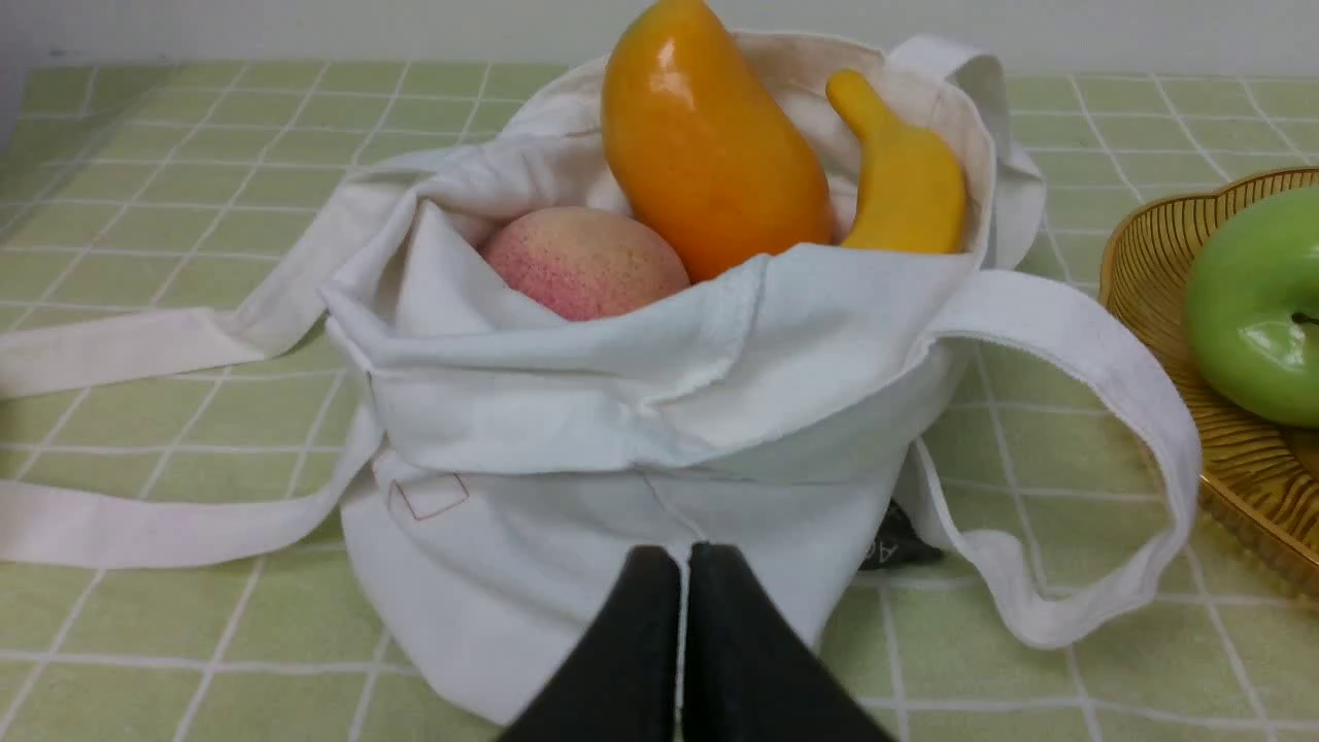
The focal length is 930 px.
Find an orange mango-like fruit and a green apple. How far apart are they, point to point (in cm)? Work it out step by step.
Orange mango-like fruit: pixel (716, 168), depth ~ 27.3 cm
Green apple: pixel (1252, 281), depth ~ 29.7 cm
Offset in the image plane ~ 17.4 cm
Depth offset = 29.7 - 27.3 = 2.4 cm
Straight-line distance = sqrt(offset in the image plane**2 + depth offset**2) = sqrt(17.4**2 + 2.4**2) = 17.6 cm
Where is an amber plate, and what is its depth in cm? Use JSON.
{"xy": [1261, 457], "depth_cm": 31.4}
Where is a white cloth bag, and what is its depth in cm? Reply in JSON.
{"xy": [712, 418], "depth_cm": 21.7}
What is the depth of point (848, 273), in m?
0.220
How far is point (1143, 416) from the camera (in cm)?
20.2
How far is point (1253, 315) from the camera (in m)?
0.297
